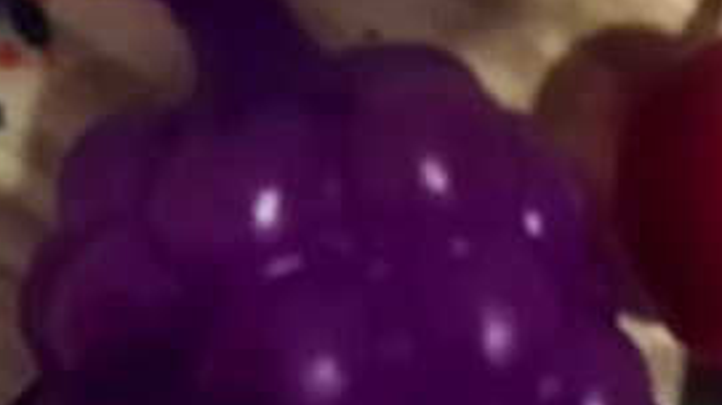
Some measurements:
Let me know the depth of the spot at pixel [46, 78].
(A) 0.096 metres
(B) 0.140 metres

(B) 0.140 metres

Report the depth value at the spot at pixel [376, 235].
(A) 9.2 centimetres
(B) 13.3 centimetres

(A) 9.2 centimetres

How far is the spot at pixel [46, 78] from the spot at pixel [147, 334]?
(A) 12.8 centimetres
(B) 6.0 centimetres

(B) 6.0 centimetres

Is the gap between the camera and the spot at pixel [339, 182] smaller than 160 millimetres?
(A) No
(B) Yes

(B) Yes

